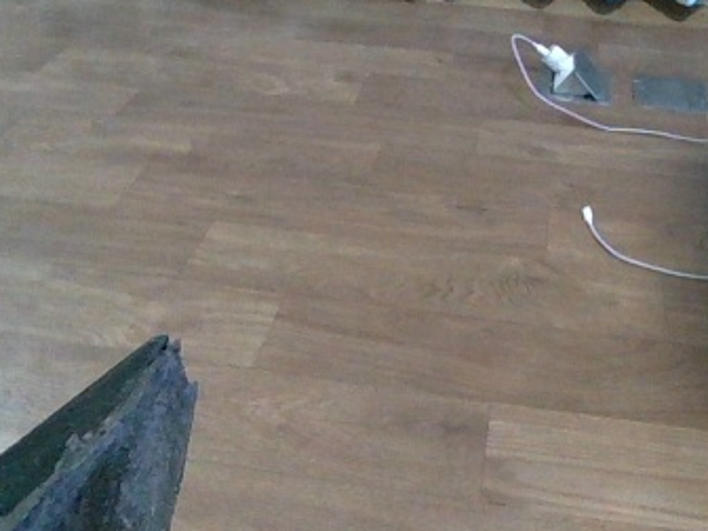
Comparing the point at (234, 182) with the point at (624, 525), the nearer to the camera is the point at (624, 525).
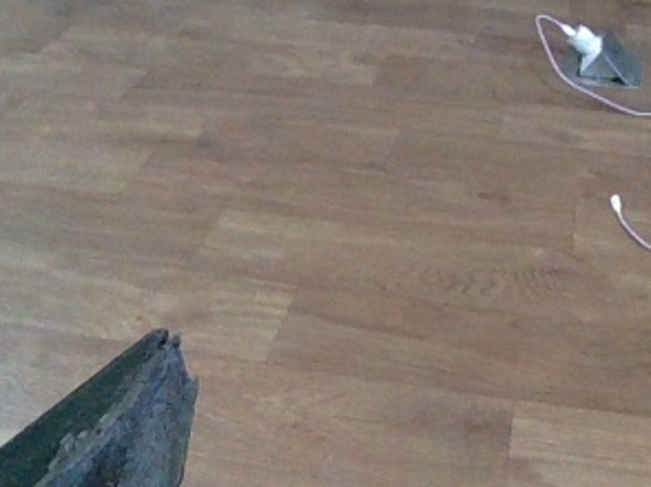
Comparing the point at (439, 220) with the point at (21, 69), the nearer to the camera is the point at (439, 220).
